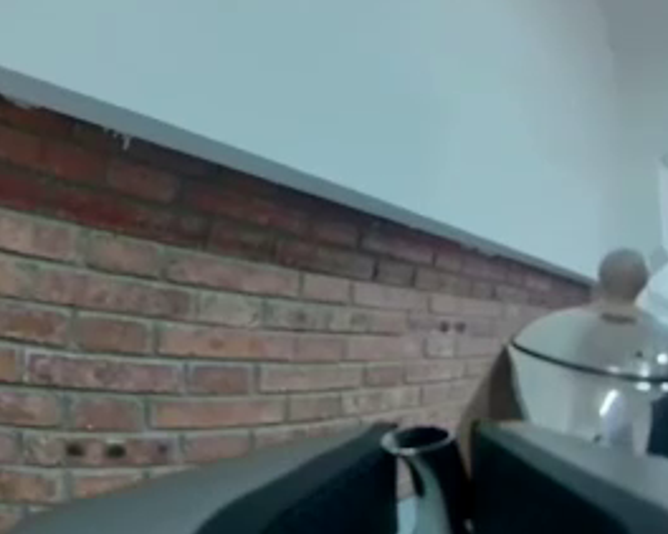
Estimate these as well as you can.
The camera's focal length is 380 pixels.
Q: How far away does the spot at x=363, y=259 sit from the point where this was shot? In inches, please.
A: 30.7
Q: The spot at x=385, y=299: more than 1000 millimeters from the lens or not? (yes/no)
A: No.
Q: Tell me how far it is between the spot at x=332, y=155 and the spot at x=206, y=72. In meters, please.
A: 0.216
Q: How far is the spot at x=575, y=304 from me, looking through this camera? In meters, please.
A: 1.459
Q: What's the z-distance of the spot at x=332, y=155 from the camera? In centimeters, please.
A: 57.9
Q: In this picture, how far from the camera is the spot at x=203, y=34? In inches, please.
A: 18.0
